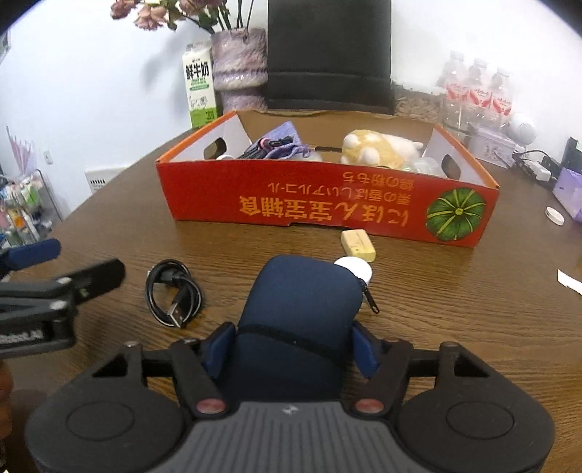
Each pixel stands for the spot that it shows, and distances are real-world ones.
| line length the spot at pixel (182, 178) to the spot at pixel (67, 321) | 7.6 inches. |
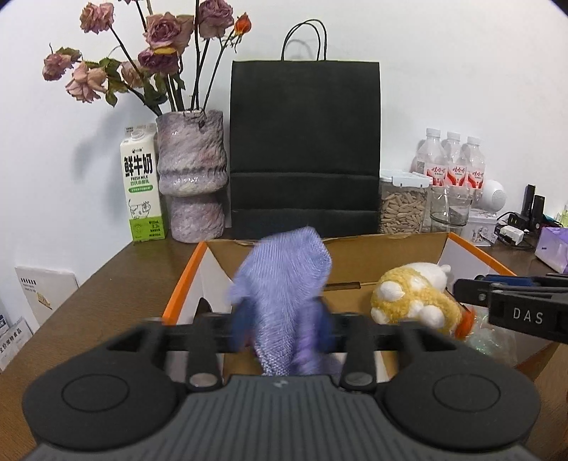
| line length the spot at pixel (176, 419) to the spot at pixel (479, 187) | 26.8 inches. |
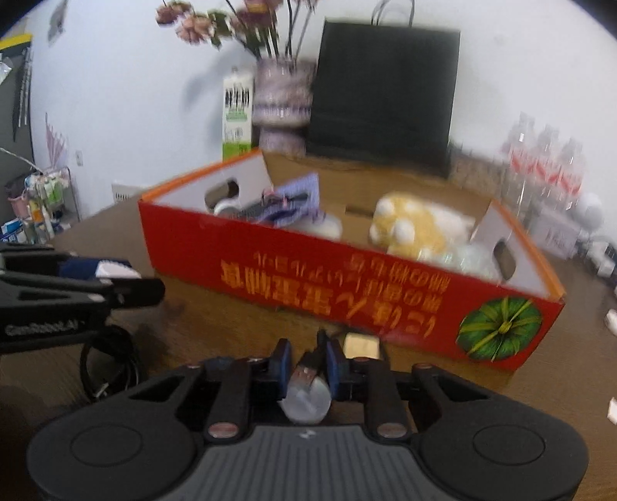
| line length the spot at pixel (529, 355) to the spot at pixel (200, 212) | 10.1 inches. |
